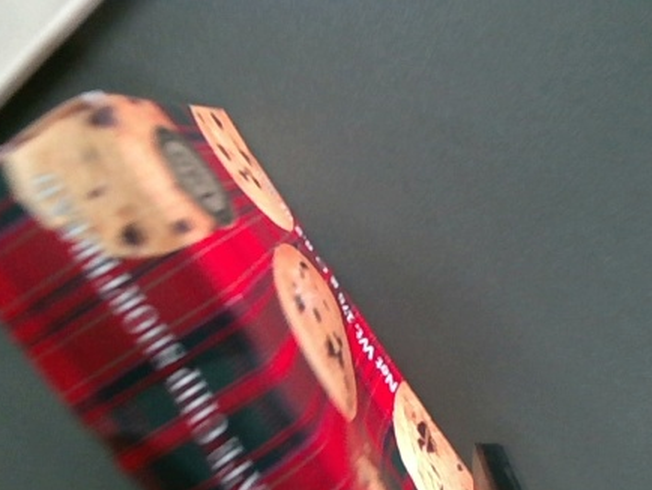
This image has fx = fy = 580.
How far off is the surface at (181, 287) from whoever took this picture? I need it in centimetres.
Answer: About 10.3 centimetres
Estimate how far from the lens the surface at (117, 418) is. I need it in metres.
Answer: About 0.104 metres
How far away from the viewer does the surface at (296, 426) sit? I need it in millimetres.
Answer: About 106 millimetres
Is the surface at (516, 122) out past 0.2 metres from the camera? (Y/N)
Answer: N
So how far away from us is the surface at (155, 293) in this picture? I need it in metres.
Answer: About 0.103 metres
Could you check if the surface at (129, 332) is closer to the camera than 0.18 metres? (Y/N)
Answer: Y
